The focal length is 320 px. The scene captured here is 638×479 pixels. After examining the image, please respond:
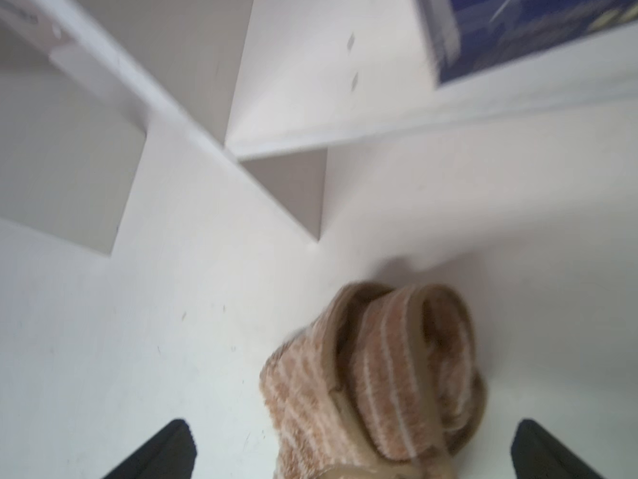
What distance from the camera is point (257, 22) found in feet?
0.66

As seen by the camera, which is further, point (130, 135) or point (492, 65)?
point (130, 135)

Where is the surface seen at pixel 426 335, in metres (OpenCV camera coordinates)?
(0.066, 0.054, 0.187)

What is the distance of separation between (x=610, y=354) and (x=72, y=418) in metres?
0.43

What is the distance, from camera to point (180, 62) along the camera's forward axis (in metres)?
0.15

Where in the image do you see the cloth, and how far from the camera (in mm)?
(368, 406), 163 mm

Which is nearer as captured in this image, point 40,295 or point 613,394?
point 613,394

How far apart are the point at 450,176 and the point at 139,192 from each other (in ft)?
1.14

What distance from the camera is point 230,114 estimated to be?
0.18 metres

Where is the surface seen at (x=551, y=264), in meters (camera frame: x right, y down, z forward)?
(0.157, 0.015, 0.201)

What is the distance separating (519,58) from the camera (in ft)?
0.39

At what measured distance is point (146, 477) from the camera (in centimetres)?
7.7

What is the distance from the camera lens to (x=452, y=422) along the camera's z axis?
158 millimetres

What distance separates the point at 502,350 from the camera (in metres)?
0.20

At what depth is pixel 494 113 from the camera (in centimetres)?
12.5

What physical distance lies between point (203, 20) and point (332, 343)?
169mm

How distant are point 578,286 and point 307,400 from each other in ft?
0.60

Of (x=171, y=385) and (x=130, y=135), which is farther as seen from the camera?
(x=130, y=135)
